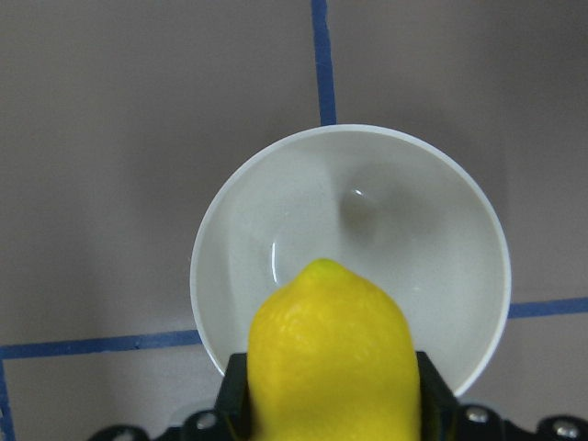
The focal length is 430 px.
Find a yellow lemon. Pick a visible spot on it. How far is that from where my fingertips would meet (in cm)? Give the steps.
Where the fingertips would meet: pixel (327, 374), depth ≈ 16.0 cm
Yellow lemon: pixel (333, 367), depth ≈ 12.4 cm
Forward = object depth - fingertip depth = 12.4 - 16.0 = -3.6 cm
Right of the fingertips ≈ -0.1 cm
Down from the fingertips ≈ -1.5 cm
Total distance = sqrt(forward^2 + right^2 + down^2) = sqrt((-3.6)^2 + (-0.1)^2 + (-1.5)^2) = 3.9 cm
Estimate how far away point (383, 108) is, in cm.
24.0
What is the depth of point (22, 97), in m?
0.25
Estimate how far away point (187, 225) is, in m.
0.25
